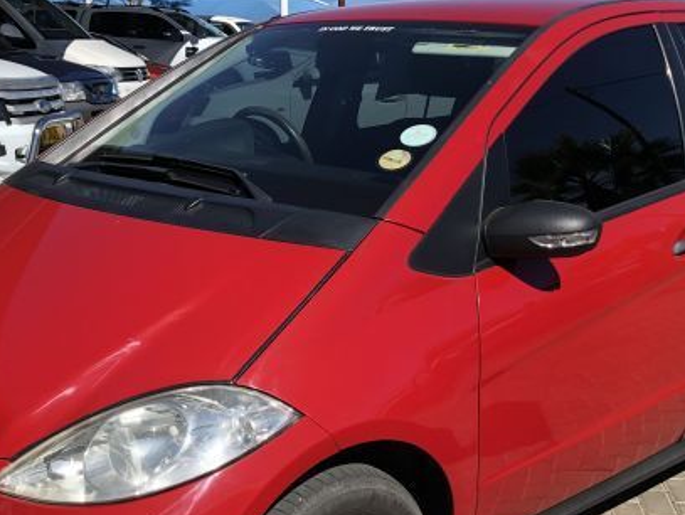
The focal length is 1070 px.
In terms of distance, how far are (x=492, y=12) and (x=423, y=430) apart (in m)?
1.48

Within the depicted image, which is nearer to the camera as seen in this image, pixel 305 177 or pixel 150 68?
pixel 305 177

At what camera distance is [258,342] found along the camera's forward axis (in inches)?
91.6

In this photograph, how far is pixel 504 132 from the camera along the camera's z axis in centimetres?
291

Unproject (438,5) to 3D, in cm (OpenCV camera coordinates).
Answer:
(32, -84, 358)

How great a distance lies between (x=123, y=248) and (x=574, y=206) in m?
1.17

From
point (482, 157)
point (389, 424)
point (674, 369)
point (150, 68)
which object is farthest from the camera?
point (150, 68)

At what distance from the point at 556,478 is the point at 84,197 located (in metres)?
1.55

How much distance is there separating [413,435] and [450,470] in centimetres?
20

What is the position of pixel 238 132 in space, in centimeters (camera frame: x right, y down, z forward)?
(-33, -39, 332)

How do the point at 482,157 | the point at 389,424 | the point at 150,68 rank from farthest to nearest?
1. the point at 150,68
2. the point at 482,157
3. the point at 389,424

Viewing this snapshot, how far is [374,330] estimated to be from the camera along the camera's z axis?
245cm

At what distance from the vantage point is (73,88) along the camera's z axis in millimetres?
9673

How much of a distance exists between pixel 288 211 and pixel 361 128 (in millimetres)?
483

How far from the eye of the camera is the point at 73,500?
215 centimetres

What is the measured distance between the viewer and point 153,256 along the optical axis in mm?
2612

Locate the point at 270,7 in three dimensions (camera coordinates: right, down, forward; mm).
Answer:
(-1855, -6374, 27355)

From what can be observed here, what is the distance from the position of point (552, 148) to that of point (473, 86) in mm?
286

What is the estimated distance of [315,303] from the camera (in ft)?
7.91

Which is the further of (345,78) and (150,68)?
(150,68)

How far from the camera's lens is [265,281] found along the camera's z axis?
97.0 inches

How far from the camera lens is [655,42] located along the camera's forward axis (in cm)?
354

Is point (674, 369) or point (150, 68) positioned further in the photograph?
point (150, 68)
